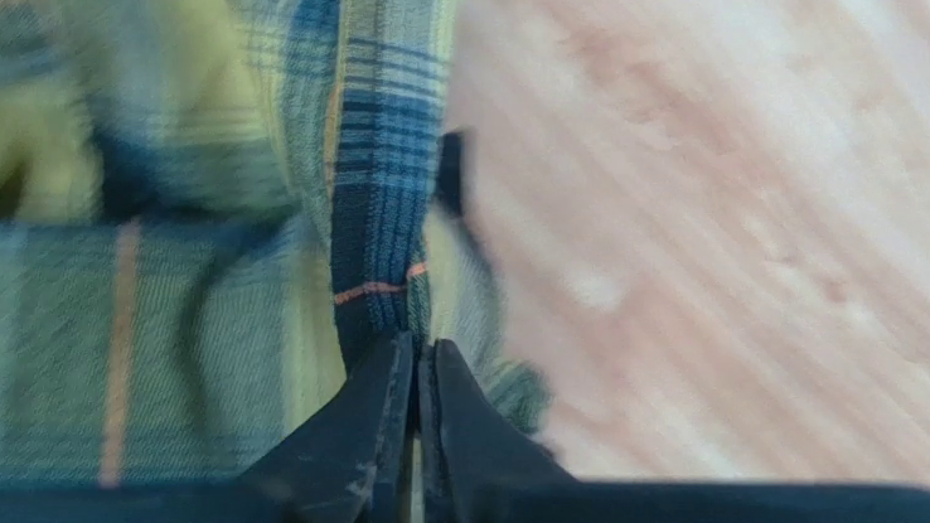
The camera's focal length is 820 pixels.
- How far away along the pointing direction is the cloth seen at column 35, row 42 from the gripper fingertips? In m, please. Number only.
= 0.109
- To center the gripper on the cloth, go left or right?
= left
